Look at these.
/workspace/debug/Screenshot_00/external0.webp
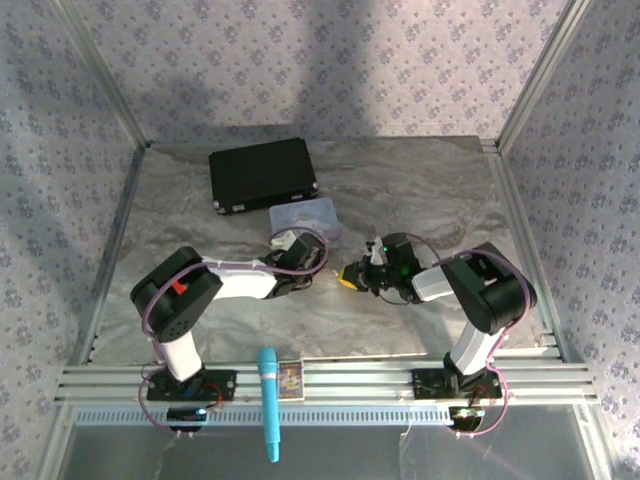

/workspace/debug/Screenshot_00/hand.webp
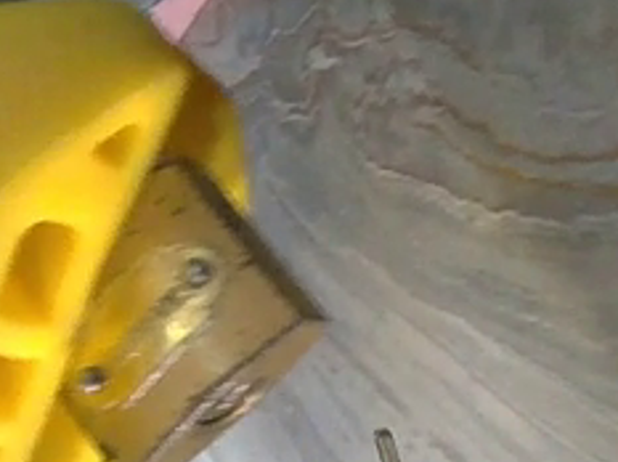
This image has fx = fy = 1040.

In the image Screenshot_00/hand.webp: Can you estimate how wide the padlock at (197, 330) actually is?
3.0 centimeters

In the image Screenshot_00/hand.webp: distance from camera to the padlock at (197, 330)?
11.4 centimeters

